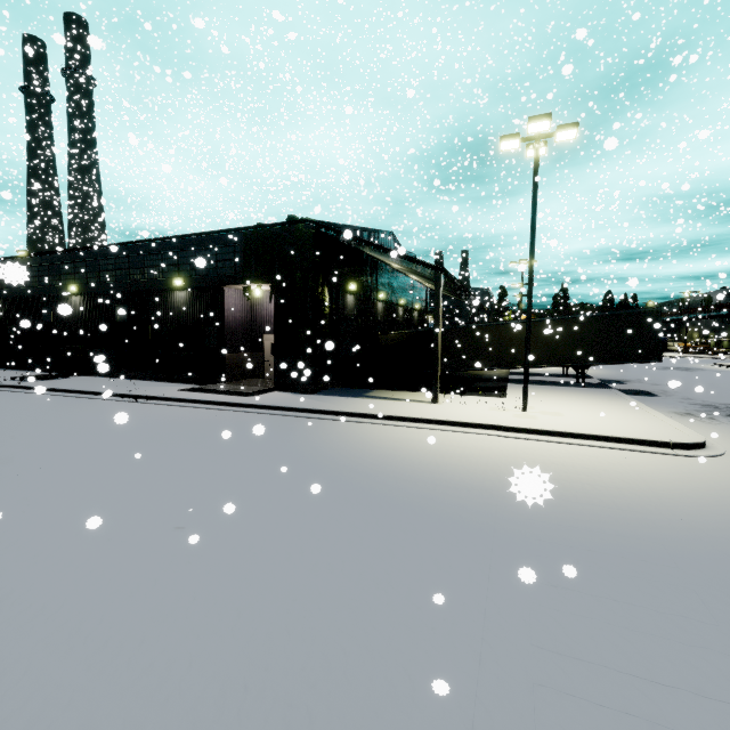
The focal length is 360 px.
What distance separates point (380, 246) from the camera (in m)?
15.2

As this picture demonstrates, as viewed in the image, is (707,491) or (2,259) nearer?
(707,491)

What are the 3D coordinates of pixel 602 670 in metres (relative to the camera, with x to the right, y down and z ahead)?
(2.20, 2.82, 3.37)

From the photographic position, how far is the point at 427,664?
11.1 ft

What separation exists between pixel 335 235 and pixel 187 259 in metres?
8.60

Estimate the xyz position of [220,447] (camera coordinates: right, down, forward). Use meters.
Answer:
(-3.87, 2.22, 9.79)

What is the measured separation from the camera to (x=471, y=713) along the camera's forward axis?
2.97m

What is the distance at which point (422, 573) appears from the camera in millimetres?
4703

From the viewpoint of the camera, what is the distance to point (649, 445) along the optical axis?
1003cm

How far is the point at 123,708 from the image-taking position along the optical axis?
2.97 metres

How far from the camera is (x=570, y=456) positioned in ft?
30.7

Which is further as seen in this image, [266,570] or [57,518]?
[57,518]

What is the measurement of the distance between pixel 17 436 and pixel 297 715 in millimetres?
12381

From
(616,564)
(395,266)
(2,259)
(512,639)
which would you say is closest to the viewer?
(512,639)

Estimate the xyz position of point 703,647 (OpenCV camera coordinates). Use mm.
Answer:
(3357, 2802, 3623)

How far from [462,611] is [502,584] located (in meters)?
0.77

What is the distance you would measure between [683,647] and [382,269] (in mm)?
24095

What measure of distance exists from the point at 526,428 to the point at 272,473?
7.68 m

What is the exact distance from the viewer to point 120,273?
21609 mm

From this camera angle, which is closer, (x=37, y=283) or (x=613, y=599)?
(x=613, y=599)

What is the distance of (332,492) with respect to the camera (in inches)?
280

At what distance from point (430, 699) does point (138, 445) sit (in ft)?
31.6

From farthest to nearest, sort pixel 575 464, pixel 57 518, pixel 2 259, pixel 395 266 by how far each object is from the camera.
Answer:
pixel 2 259
pixel 395 266
pixel 575 464
pixel 57 518
